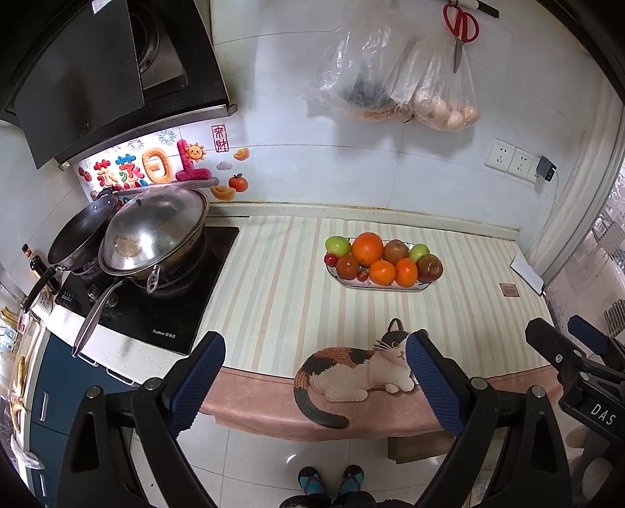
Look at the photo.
### Say the depth of pixel (395, 183).
A) 12.6 inches B) 24.1 inches
B) 24.1 inches

### Does pixel (501, 278) or the lidded wok at pixel (154, 237) sit farther from the camera?
A) the lidded wok at pixel (154, 237) B) pixel (501, 278)
B) pixel (501, 278)

### How far is pixel (409, 352) from me, looking through this camera?
A) 8.0 inches B) 4.2 inches
B) 4.2 inches

### How far away does pixel (177, 171) sit from the point where this was shot?
A) 16.5 inches B) 36.5 inches C) 54.4 inches D) 24.6 inches
D) 24.6 inches

### Tell me the distance from the viewpoint to pixel (352, 61).
A) 18.5 inches B) 11.4 inches
B) 11.4 inches

